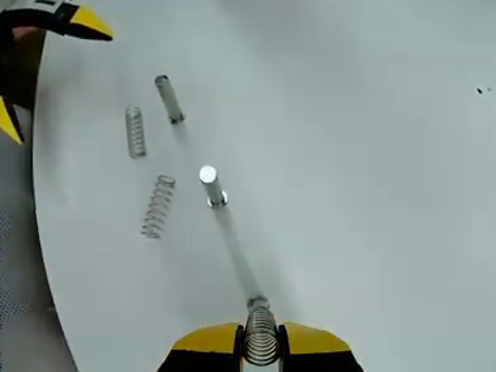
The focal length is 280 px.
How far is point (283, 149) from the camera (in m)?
0.241
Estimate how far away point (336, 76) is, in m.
0.267
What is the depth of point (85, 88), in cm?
26.7
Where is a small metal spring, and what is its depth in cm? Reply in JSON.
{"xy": [165, 184], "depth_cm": 23.1}
